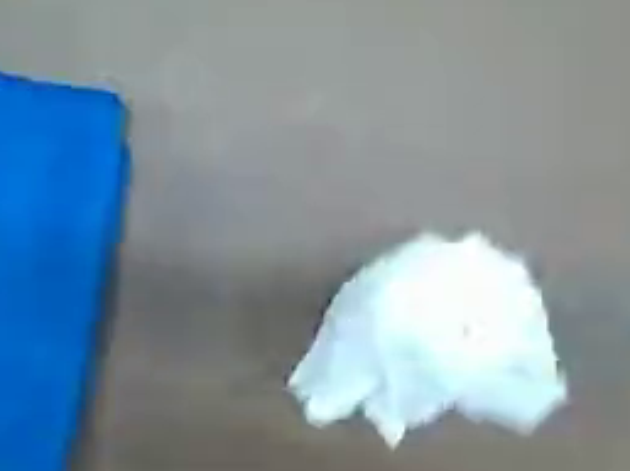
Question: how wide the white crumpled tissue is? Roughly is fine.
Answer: 0.11 m

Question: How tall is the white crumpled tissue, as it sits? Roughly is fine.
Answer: 0.04 m

